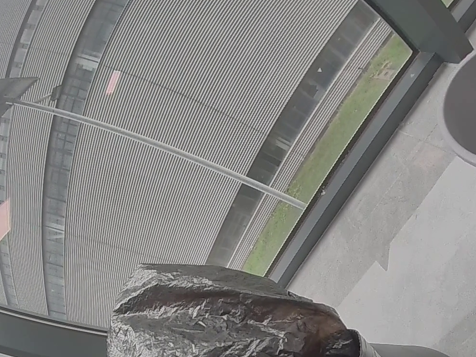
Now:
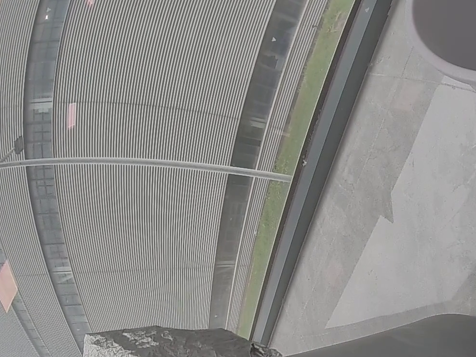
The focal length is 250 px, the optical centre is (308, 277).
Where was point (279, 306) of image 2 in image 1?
hidden
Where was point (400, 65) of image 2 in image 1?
[426, 131]
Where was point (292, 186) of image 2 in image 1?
[306, 210]
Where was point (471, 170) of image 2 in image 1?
[463, 231]
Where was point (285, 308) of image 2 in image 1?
hidden
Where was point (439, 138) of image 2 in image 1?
[443, 199]
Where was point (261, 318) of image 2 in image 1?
hidden
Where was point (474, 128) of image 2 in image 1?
[473, 198]
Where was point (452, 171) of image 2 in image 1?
[447, 229]
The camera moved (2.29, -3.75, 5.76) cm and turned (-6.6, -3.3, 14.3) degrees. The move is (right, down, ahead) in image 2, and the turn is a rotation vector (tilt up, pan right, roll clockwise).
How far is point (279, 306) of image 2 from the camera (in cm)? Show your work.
Match in image 1: hidden, so can't triangulate
Depth ~ 95.4 cm
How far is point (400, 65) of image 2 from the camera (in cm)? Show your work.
Match in image 1: (426, 131)
Lens distortion: too large to triangulate
Depth ~ 43.5 cm
